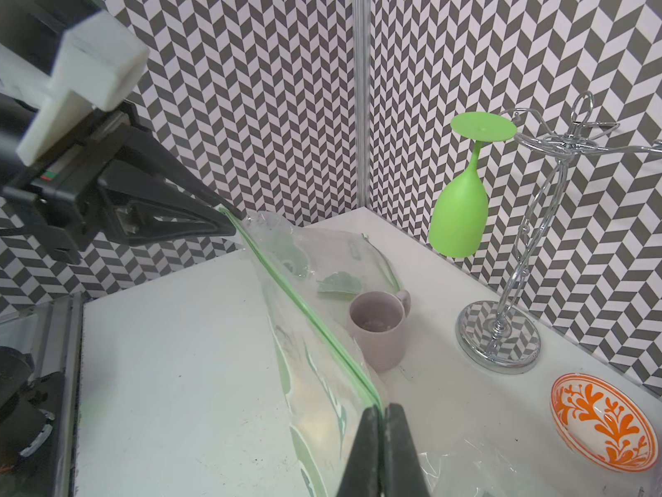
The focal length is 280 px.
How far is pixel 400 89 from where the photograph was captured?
660 millimetres

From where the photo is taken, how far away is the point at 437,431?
36.5 centimetres

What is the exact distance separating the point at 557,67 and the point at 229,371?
0.649 meters

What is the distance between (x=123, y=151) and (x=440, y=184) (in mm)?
594

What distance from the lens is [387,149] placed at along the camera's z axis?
767 mm

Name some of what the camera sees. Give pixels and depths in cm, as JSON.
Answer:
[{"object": "green strip", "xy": [381, 413], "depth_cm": 8.0}]

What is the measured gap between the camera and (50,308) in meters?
0.604

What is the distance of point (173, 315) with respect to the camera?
56.1 cm

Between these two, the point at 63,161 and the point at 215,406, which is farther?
the point at 215,406

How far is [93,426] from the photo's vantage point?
1.324 ft

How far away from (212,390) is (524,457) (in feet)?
1.459

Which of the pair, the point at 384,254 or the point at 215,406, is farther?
the point at 384,254

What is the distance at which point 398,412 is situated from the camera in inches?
3.16

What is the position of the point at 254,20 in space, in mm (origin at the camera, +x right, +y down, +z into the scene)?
(-154, -438, 605)

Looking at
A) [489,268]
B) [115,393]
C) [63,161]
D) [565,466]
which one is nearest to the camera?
[63,161]

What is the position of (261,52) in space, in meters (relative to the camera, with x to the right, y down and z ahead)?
(-0.148, -0.400, 0.639)

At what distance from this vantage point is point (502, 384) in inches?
16.19

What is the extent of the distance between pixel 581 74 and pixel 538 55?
0.067 meters
